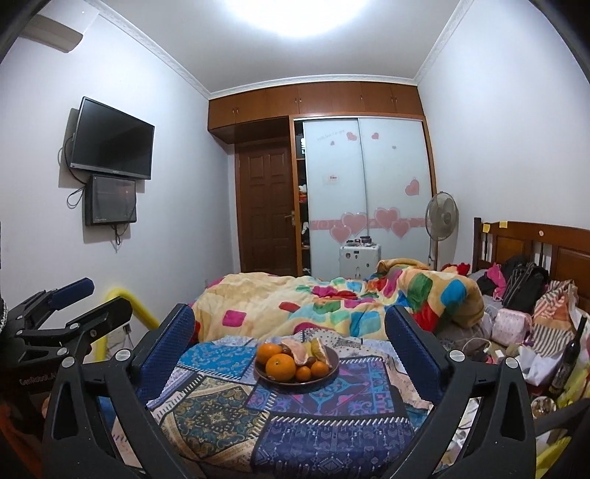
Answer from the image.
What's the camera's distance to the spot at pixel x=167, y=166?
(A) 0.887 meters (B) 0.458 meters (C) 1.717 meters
C
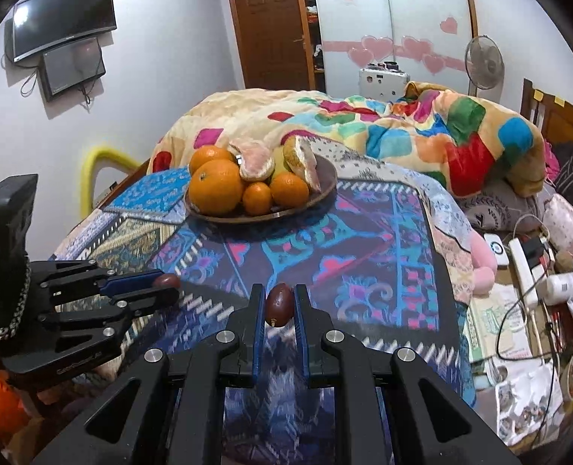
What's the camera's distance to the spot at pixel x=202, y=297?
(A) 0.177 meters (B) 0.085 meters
A
